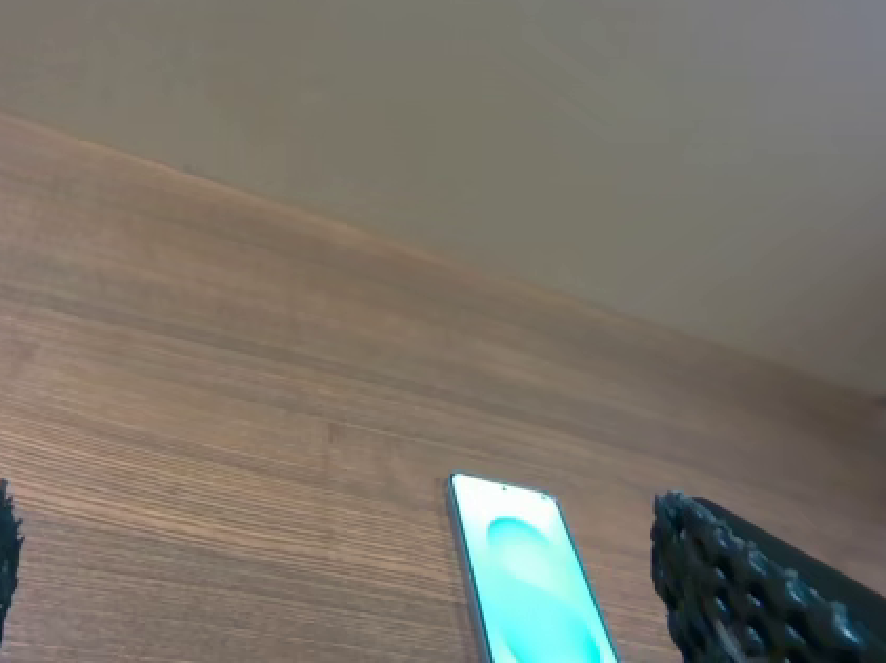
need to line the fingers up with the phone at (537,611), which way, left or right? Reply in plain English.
To bring the tool in line with the phone at (537,611), nudge it right.

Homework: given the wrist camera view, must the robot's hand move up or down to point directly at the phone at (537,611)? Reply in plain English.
To face the phone at (537,611) head-on, the arm should shift in its camera frame down.

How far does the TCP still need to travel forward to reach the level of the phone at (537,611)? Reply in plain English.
Along the gripper's pointing direction, the phone at (537,611) lies ahead of the fingertips by 0.152m.

